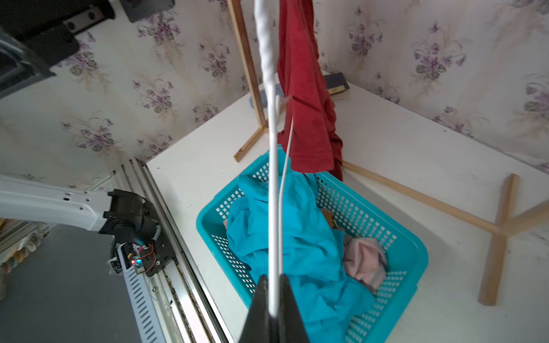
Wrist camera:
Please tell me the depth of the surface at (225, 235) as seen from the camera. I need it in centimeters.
Around 46.3 centimeters.
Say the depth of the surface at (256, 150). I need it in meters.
Looks like 0.639 meters.
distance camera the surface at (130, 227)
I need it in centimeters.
About 44.6 centimeters from the camera.
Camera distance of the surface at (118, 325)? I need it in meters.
Close to 0.441 meters.
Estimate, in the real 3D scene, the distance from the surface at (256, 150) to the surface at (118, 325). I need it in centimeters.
I'd say 49.7 centimeters.
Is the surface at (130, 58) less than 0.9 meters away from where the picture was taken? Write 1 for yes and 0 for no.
1
